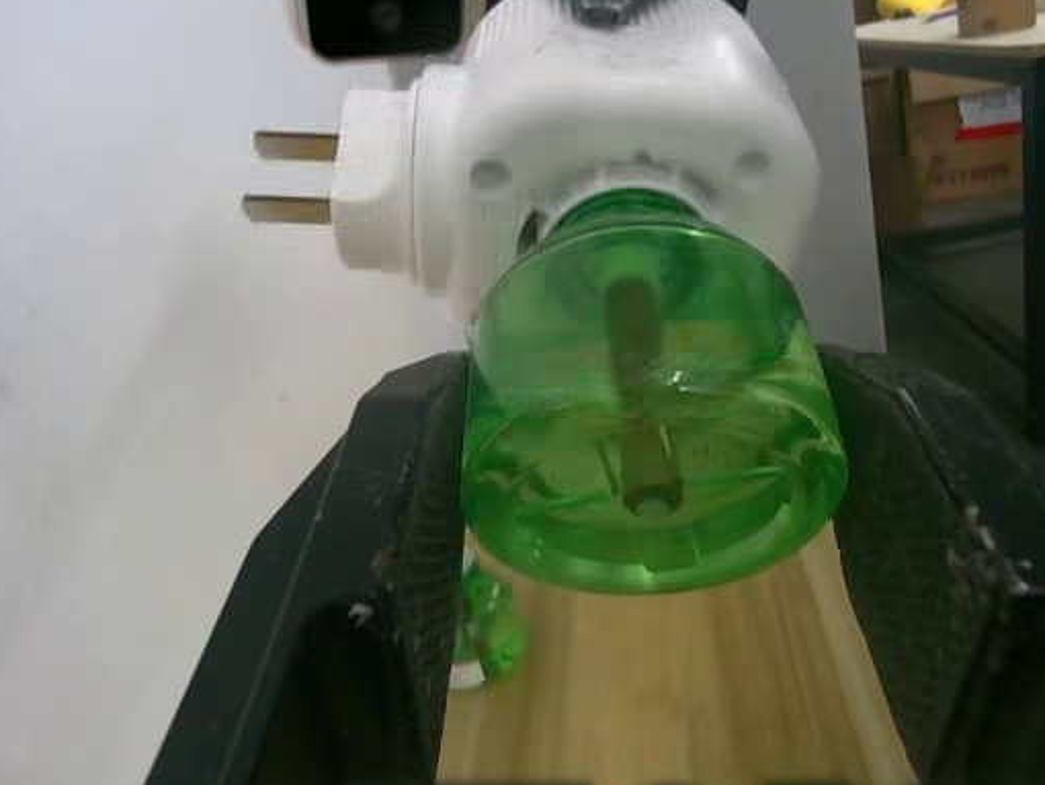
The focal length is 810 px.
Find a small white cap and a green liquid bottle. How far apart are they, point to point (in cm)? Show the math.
Small white cap: pixel (375, 150), depth: about 11.5 cm
Green liquid bottle: pixel (652, 443), depth: about 8.2 cm
Offset across the image: about 5.2 cm
Depth offset = 11.5 - 8.2 = 3.3 cm
Distance = sqrt(offset across the image^2 + depth offset^2) = sqrt(5.2^2 + 3.3^2) = 6.2 cm
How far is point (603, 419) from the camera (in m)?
0.08
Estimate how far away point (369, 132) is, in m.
0.12
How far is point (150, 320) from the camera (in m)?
0.31
